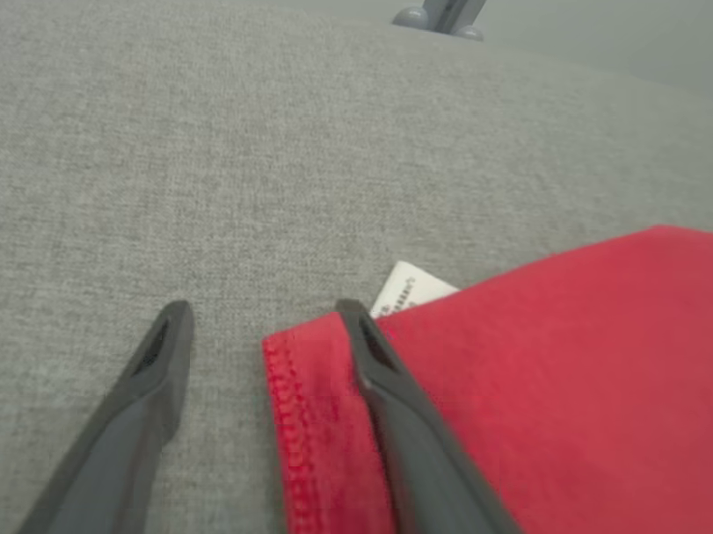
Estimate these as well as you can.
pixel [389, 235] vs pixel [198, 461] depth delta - 5.1 centimeters.
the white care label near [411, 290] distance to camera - 12.1 centimeters.
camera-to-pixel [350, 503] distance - 7.7 centimeters.
